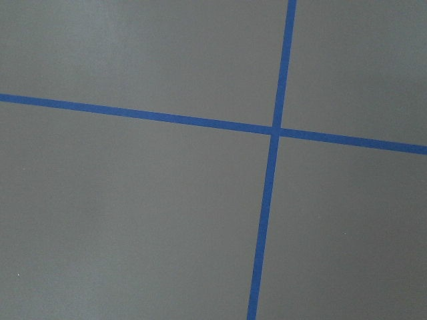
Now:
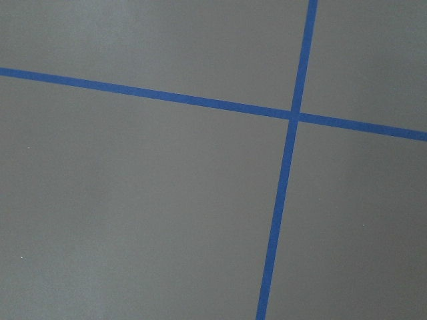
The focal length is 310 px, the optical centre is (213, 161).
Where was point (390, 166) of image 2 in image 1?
[368, 176]
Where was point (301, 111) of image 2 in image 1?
[282, 127]
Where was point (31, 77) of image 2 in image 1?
[25, 101]
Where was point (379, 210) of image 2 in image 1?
[360, 218]
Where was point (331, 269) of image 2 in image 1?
[317, 277]
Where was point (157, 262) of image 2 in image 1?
[149, 275]
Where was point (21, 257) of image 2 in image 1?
[18, 275]
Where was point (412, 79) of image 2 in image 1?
[385, 94]
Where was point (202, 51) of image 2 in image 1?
[187, 72]
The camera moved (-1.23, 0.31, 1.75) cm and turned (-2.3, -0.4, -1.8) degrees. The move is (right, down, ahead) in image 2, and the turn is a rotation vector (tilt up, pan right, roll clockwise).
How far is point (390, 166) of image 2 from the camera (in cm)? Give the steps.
Match in image 1: (368, 176)
Lens distortion: small
With the camera's turn undone = (368, 176) rotated by (2.3, 0.4, 1.8) degrees = (370, 168)
Parallax in x = 370 - 390 = -20 px
Pixels from centre = 370 - 213 = 157 px
Depth = (focal length · move right - pixels from centre · move ahead) / parallax = (310 · (-1.23) - 157 · 1.75) / (-20) = (-381.3 - 274.75) / (-20) = -656.05 / (-20) = 32.8 cm
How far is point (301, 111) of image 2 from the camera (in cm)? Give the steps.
Match in image 1: (282, 127)
Lens distortion: small
With the camera's turn undone = (282, 127) rotated by (2.3, 0.4, 1.8) degrees = (286, 117)
Parallax in x = 286 - 301 = -15 px
Pixels from centre = 286 - 213 = 73 px
Depth = (focal length · move right - pixels from centre · move ahead) / parallax = (310 · (-1.23) - 73 · 1.75) / (-15) = (-381.3 - 127.75) / (-15) = -509.05 / (-15) = 33.9 cm
